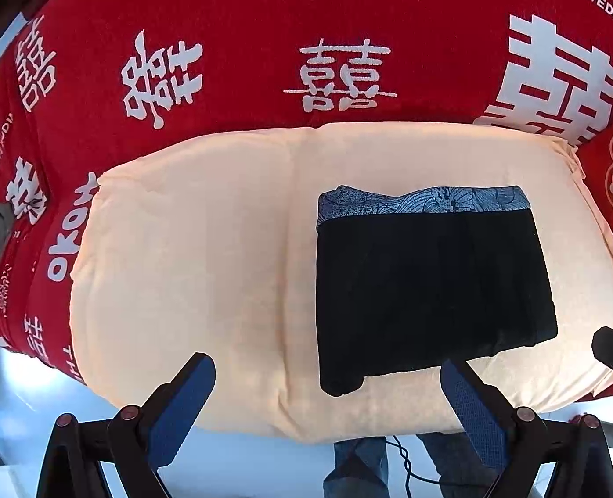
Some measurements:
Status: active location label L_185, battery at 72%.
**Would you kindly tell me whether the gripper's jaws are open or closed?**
They are open.

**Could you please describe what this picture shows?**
A piece of black fabric with a blue patterned edge lies on a cream cushion, with red cloth bearing white characters behind it and two gripper jaws in front.

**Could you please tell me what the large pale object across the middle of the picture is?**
It is a cream cushion or pillow.

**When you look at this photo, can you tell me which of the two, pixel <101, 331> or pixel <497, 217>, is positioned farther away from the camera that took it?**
pixel <101, 331>

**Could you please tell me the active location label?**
L_185

